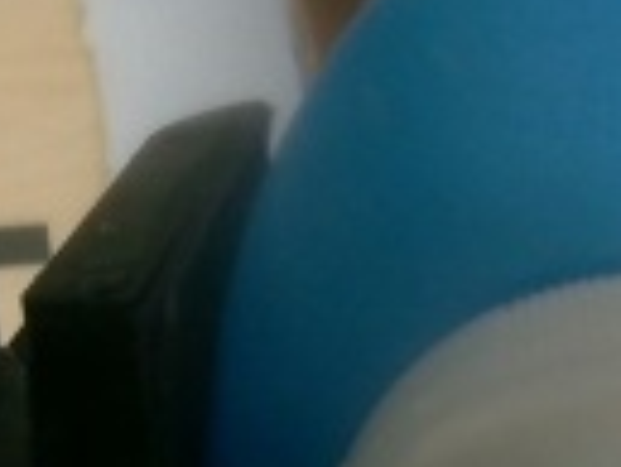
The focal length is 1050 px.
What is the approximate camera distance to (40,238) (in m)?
0.566

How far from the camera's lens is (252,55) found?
511mm

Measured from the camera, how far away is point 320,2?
1.218 feet

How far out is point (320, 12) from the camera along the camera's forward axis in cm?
36.7

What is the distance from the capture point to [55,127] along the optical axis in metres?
0.552

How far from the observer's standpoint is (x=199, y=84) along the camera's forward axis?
1.704 feet

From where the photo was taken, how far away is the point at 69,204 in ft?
1.836

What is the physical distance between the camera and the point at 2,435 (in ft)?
0.233
